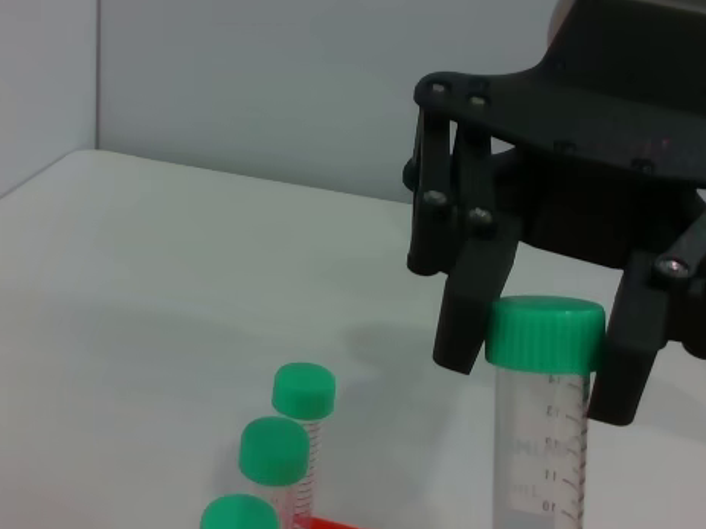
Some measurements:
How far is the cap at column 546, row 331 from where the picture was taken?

8.0in

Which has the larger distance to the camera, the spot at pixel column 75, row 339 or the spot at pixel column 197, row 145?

the spot at pixel column 197, row 145

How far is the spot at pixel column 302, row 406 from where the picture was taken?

11.6in

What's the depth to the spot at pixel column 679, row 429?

20.6in

